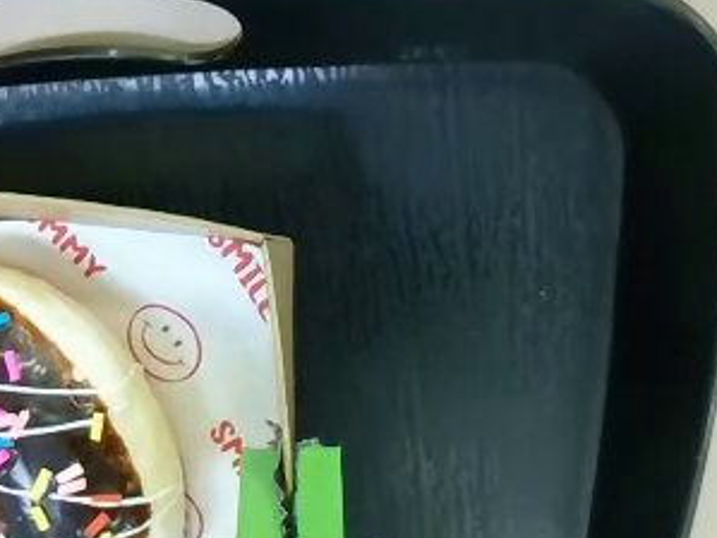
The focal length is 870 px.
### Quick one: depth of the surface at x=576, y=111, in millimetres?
185 mm

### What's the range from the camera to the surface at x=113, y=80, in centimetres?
18.4 cm

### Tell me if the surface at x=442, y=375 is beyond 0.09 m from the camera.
Yes

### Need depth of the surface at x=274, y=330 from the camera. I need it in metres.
0.155 m

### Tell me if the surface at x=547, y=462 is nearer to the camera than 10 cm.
No

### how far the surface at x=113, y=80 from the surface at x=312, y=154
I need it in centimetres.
4.7 cm

